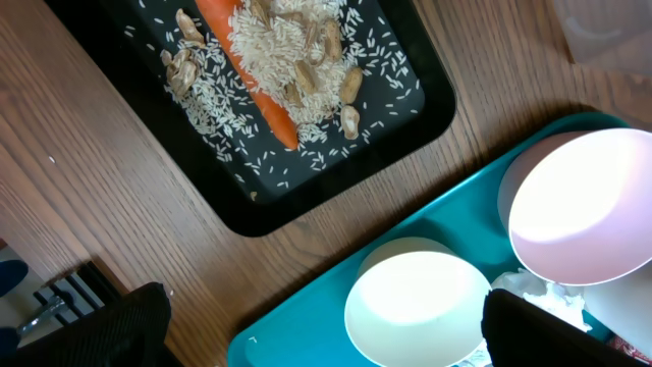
Euclidean distance to the black tray located at <409, 121> from fingertips (centimeters):
19.2
Euclidean distance to the white bowl located at <418, 312> from fingertips (centimeters):
24.6
Euclidean distance to the carrot located at <255, 92> from fingertips (centimeters):
17.3
